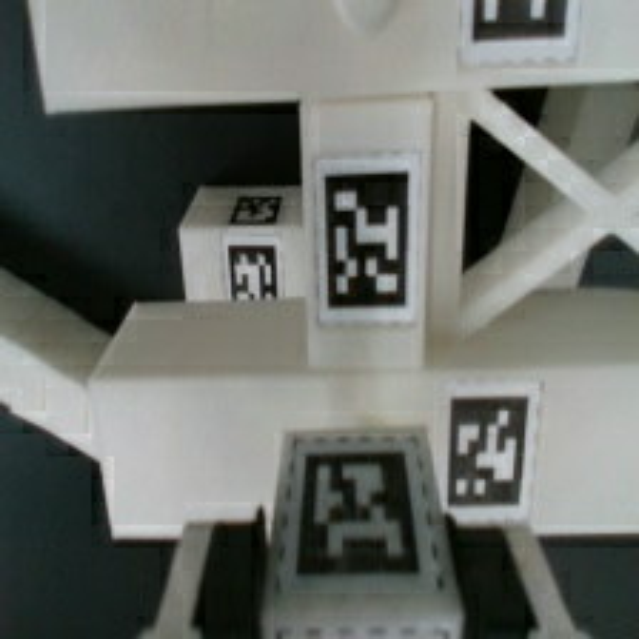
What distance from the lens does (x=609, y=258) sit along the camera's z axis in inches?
8.26

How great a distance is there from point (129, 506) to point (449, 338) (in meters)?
0.091

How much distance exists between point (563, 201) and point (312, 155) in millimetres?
67

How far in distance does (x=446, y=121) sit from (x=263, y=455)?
6.6 centimetres

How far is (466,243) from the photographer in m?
0.209

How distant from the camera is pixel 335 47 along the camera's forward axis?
96 millimetres

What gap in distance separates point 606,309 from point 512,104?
84 mm

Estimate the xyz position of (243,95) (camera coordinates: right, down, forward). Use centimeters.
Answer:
(-1.7, -2.7, 9.8)

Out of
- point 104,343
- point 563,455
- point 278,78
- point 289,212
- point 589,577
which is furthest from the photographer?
point 589,577

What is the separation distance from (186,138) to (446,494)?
0.149m

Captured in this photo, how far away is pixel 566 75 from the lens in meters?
0.097

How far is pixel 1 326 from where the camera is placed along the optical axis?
20.2cm

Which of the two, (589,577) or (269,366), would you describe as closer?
(269,366)

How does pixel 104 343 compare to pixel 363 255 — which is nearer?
pixel 363 255

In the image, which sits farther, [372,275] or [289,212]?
[289,212]

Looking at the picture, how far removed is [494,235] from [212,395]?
0.146 meters

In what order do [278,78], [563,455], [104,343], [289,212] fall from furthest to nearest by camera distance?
[104,343] → [289,212] → [563,455] → [278,78]

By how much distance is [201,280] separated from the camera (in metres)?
0.184

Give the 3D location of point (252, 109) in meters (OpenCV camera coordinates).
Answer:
(-0.032, -0.052, 0.203)

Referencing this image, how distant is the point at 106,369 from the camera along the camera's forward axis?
119 mm

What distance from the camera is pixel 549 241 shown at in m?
0.117

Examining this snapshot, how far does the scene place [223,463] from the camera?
0.397 feet

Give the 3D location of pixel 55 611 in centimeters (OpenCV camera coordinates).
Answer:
(-16.5, 10.3, 27.8)
